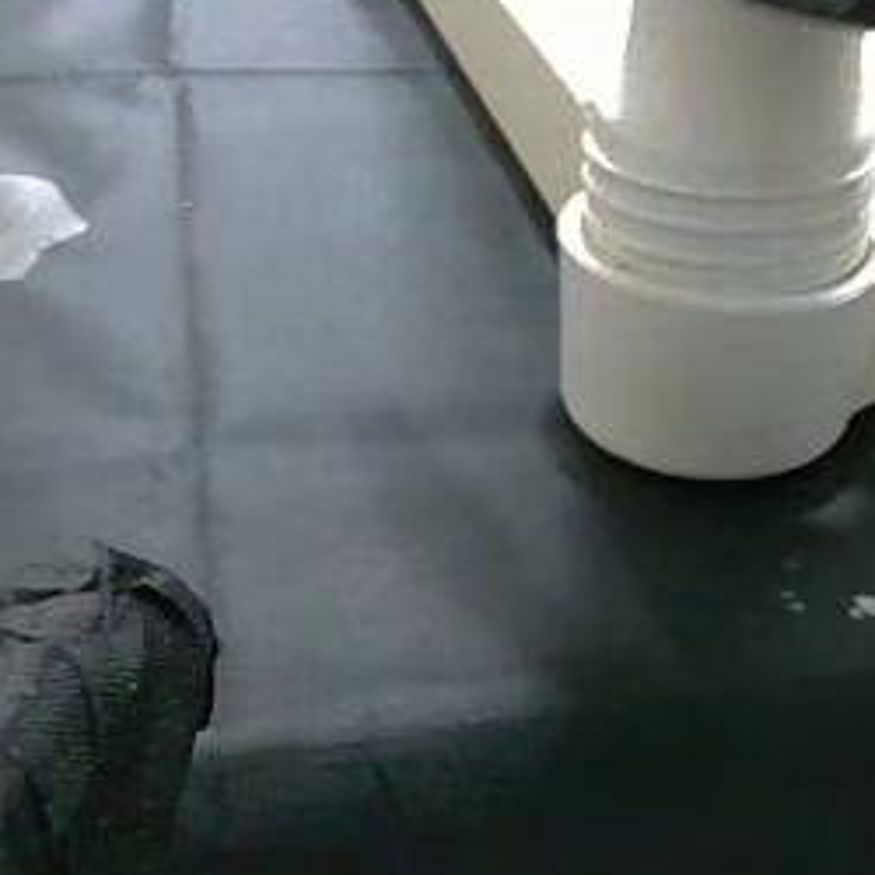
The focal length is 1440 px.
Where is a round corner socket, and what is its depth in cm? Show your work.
Location: (691, 383)
Endpoints: (560, 323), (869, 385)
Apparent size = √((869 − 560)² + (385 − 323)²) = 315 px
Actual size ≈ 5.4 cm
Depth = focal length × actual size / apparent size = 1440 × 5.4 / 315 = 24.7 cm
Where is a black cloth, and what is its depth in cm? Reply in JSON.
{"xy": [607, 845], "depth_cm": 20.0}
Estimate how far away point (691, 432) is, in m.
0.239
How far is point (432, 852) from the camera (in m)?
0.195
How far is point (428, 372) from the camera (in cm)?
27.5
